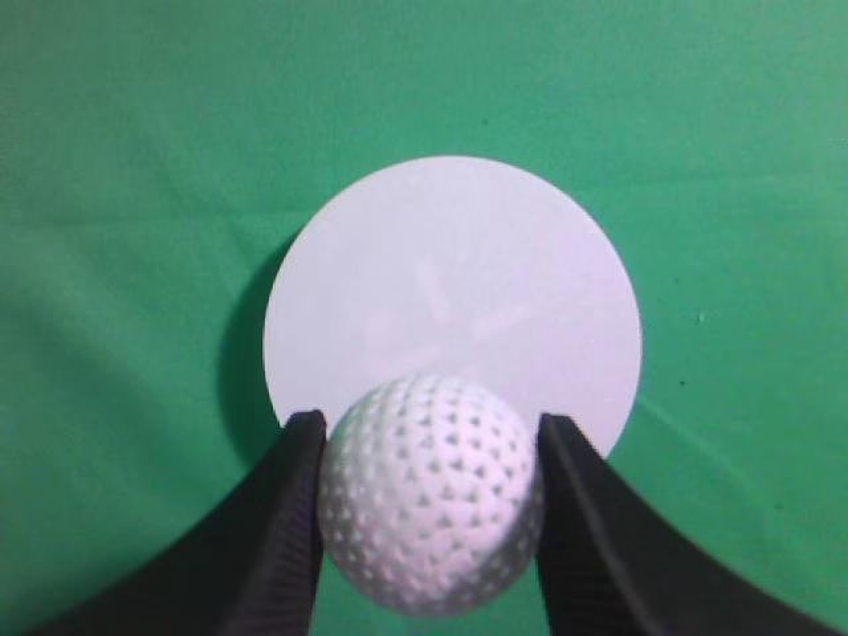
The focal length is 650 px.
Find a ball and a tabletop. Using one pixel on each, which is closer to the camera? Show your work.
Ball: at (432, 509), depth: about 9.6 cm
Tabletop: at (121, 198), depth: about 23.7 cm
Comparison: 9.6 < 23.7
Closer to the camera: ball
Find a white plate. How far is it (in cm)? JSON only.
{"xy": [451, 296], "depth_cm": 21.7}
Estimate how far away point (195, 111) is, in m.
0.239
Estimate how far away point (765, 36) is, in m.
0.223
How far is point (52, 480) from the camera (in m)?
0.227
